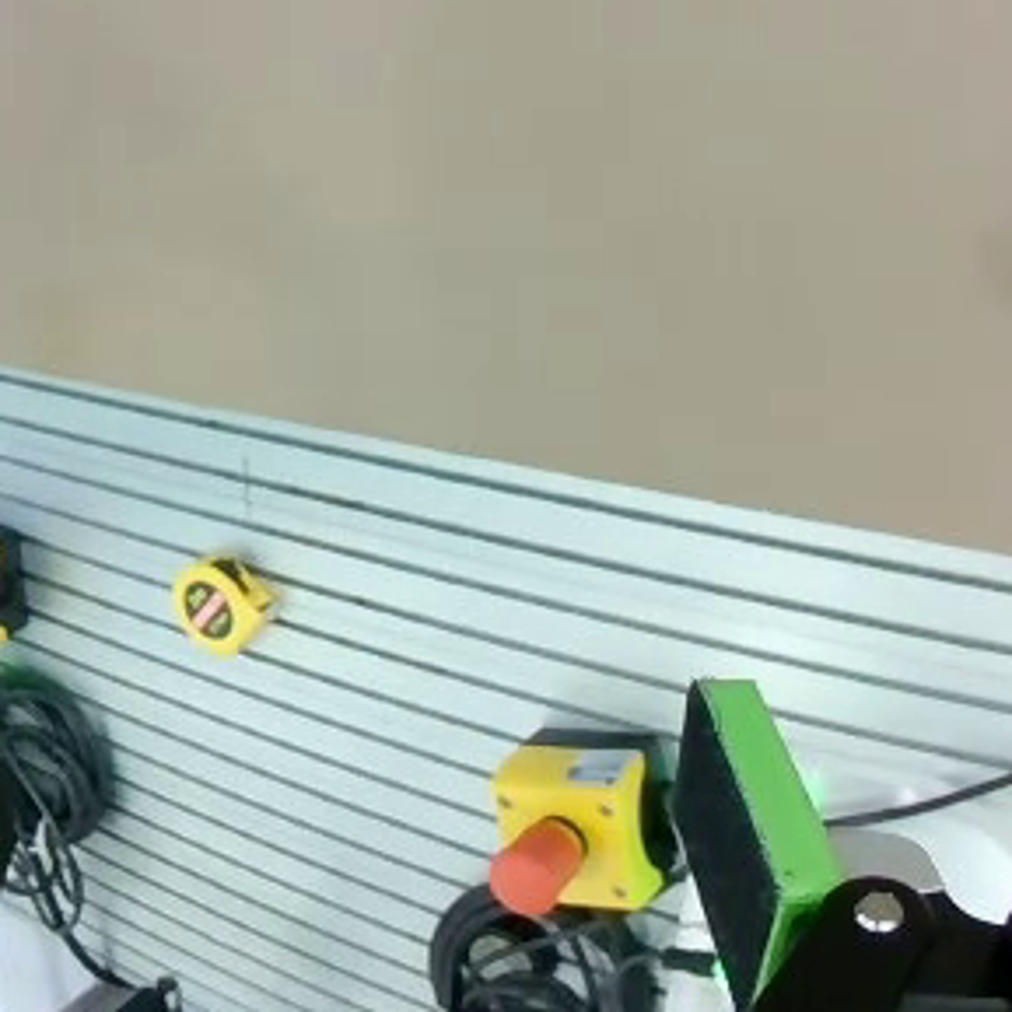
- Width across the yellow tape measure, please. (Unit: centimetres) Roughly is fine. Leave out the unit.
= 6
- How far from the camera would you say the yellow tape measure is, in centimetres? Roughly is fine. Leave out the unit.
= 76
